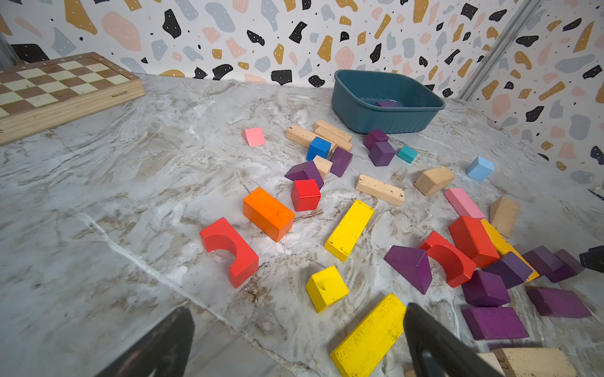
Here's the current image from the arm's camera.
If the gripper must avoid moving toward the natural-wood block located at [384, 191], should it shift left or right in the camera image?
left
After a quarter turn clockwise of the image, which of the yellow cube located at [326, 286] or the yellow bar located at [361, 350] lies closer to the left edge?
the yellow bar
